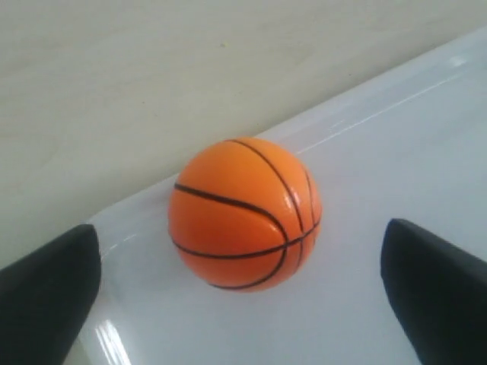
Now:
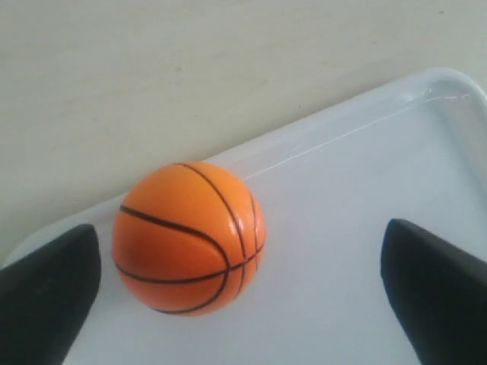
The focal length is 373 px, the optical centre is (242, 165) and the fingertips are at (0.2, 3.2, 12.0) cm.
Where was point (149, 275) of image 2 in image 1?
[205, 251]
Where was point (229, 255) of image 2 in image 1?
[286, 230]
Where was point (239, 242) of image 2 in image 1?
[296, 216]
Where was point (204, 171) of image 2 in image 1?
[256, 146]
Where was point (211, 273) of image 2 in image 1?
[268, 248]
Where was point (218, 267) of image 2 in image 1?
[276, 242]
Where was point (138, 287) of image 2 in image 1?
[195, 262]
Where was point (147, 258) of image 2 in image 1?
[203, 233]
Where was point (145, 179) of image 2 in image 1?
[197, 156]
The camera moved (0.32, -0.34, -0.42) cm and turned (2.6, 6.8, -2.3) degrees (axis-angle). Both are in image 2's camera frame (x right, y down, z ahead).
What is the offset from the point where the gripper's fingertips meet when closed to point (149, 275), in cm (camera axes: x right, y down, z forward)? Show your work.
In image 1: (205, 251)
Lens distortion: small
With the camera's turn undone = (205, 251) rotated by (-2.6, -6.8, 2.3) degrees = (155, 268)
Parallax in y = 268 − 275 = -7 px, too small to triangulate
Depth ≈ 12.4 cm
Right of the camera = (x − centre x) × depth ÷ focal length = (149 − 242) × 12.4 ÷ 373 = -3.1 cm
Down from the camera = (y − centre y) × depth ÷ focal length = (275 − 165) × 12.4 ÷ 373 = 3.7 cm
From the fingertips = (right, down, depth) − fingertips = (-3.1, 3.7, 12.4) − (0.2, 3.2, 12.0) = (-3.3, 0.5, 0.4) cm
If I closed now, would that point be between the fingertips? maybe
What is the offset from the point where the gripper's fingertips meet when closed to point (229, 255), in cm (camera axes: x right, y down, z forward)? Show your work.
In image 1: (286, 230)
Lens distortion: small
With the camera's turn undone = (286, 230) rotated by (-2.6, -6.8, 2.3) degrees = (239, 248)
Parallax in x = 239 − 229 = 10 px
Pixels from centre = 239 − 242 = -3 px
Depth = (focal length × move right − pixels from centre × move ahead) ÷ parallax = (373 × 0.32 − (-3) × (-0.42)) ÷ 10 = (119.36 − 1.26) ÷ 10 = 118.1 ÷ 10 = 11.8 cm
Right of the camera = (x − centre x) × depth ÷ focal length = (229 − 242) × 11.8 ÷ 373 = -0.4 cm
Down from the camera = (y − centre y) × depth ÷ focal length = (255 − 165) × 11.8 ÷ 373 = 2.8 cm
From the fingertips = (right, down, depth) − fingertips = (-0.4, 2.8, 11.8) − (0.2, 3.2, 12.0) = (-0.6, -0.4, -0.2) cm
If I closed now, would that point be between the fingertips? yes
